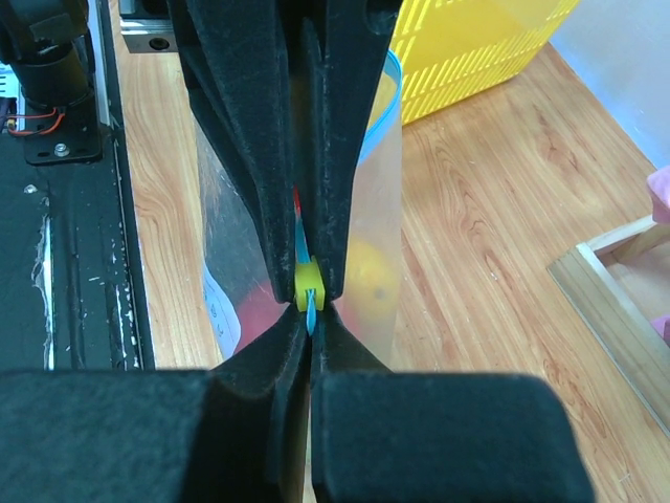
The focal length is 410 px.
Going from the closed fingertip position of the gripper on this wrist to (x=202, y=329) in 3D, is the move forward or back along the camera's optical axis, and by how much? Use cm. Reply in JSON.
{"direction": "forward", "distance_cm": 21.3}

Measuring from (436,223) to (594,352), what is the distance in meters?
0.212

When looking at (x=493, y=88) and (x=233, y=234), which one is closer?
(x=233, y=234)

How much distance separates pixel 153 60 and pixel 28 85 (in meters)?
0.157

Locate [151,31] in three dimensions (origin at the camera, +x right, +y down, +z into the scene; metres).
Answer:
(-0.055, -0.066, 0.123)

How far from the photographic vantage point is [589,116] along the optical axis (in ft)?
2.055

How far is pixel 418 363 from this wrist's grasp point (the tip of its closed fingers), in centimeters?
26.4

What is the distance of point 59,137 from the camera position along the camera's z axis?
426 mm

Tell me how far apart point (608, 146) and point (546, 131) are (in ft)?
0.326

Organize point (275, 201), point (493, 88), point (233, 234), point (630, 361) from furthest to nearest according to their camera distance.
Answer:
point (493, 88), point (630, 361), point (233, 234), point (275, 201)

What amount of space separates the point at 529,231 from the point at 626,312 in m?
0.137

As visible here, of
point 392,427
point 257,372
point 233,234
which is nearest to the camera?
point 392,427

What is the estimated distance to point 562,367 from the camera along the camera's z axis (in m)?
0.407

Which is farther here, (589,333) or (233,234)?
(589,333)

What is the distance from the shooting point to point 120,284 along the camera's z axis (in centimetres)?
37.0

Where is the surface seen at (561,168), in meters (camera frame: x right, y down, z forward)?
(0.316, -0.111, 0.555)

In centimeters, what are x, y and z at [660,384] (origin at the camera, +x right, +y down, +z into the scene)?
(30.9, 12.7, 38.0)

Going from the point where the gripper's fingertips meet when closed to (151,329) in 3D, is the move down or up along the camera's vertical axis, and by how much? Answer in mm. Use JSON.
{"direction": "down", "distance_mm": 51}

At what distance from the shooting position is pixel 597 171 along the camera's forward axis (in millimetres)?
565

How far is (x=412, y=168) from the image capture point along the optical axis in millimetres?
506

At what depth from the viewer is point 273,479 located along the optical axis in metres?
0.061

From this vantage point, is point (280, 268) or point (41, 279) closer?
point (280, 268)

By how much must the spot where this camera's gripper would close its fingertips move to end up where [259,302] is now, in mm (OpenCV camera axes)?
(-26, 4, 32)

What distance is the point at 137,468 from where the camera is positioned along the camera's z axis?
0.094 feet

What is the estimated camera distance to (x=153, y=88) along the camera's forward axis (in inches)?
19.52

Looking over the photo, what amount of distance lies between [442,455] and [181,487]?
1.9cm

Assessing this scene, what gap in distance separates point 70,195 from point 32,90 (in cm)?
11.8
